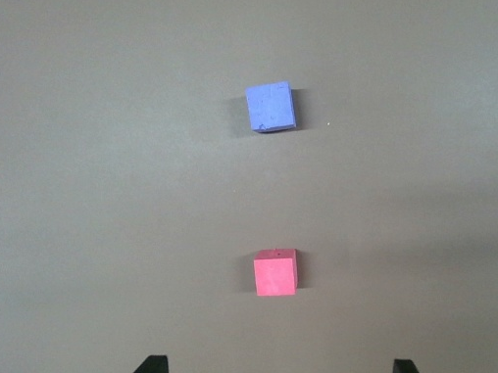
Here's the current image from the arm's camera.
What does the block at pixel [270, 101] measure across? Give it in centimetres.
approximately 6.2 cm

